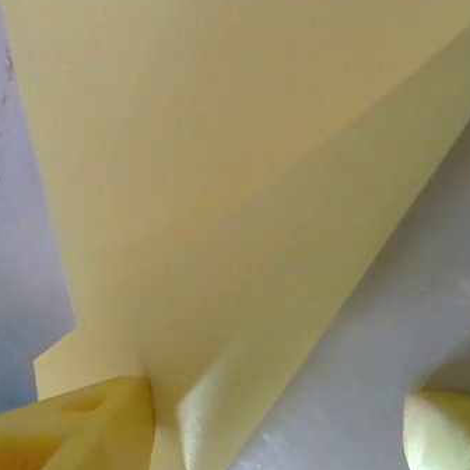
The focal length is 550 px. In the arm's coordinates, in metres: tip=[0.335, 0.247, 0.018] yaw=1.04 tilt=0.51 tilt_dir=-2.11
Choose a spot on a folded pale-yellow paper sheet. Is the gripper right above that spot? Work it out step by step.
Folded pale-yellow paper sheet: at (230, 151)
Spot straight below the gripper: (309, 377)
Offset right in the image ≈ -0.013 m
Offset up in the image ≈ 0.042 m
Image right, in the arm's axes = (cos(yaw), sin(yaw)) = (cos(1.04), sin(1.04)) = (0.506, 0.862)
Image up, in the arm's axes = (-sin(yaw), cos(yaw)) = (-0.862, 0.506)
Move = offset right × image right + offset up × image up = -0.013 × (0.506, 0.862) + 0.042 × (-0.862, 0.506) = (-0.043, 0.010) m
New position = tip + move = (0.335, 0.247) + (-0.043, 0.010) = (0.292, 0.257) m
Distance to move = √((-0.043)² + 0.010²) = 0.044 m
Lined up (within 0.02 m)? 0.044 ≥ 0.02, so no
